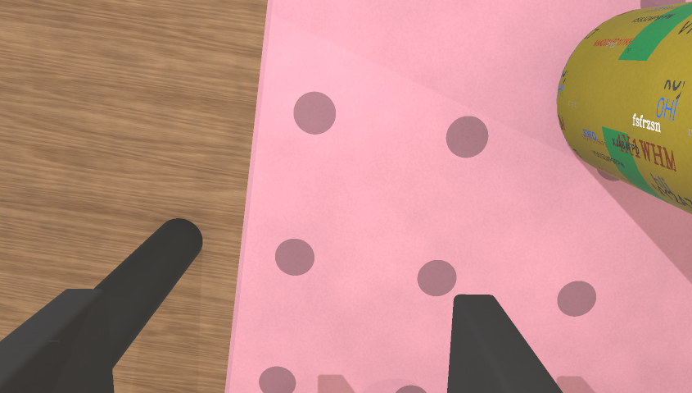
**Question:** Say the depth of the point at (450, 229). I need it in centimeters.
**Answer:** Approximately 19.1 cm

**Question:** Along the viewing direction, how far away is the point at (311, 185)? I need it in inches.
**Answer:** Approximately 7.4 in

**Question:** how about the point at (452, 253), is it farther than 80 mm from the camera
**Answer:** Yes

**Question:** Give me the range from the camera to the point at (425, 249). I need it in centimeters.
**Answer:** Approximately 19.3 cm

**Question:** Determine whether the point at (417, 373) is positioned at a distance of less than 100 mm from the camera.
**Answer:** No

